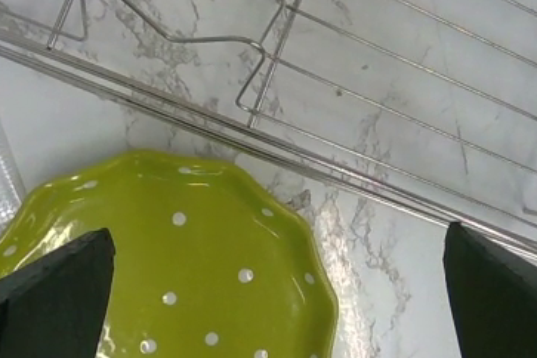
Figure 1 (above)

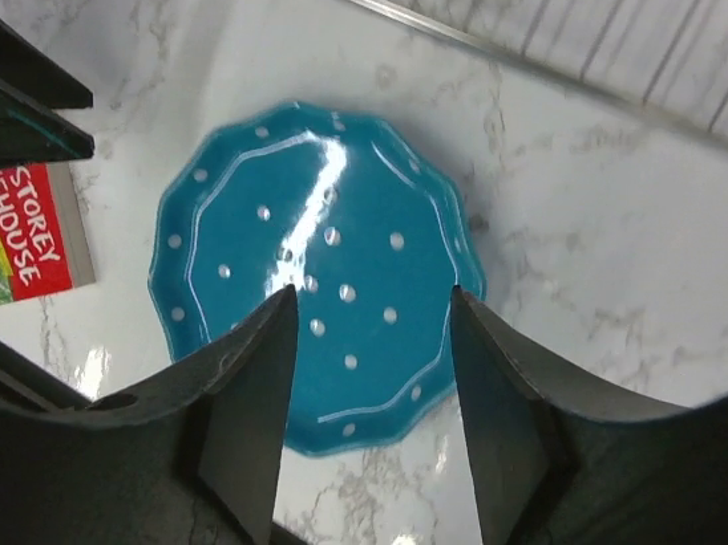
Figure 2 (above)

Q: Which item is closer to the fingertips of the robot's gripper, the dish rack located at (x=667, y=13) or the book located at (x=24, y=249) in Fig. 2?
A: the dish rack
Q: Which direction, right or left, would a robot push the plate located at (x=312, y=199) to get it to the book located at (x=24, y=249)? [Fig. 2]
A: left
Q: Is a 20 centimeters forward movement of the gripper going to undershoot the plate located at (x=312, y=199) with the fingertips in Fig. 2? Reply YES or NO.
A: NO
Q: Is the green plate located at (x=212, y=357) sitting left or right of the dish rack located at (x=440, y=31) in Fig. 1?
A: left
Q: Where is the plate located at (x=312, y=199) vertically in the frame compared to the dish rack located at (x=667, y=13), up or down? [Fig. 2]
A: down
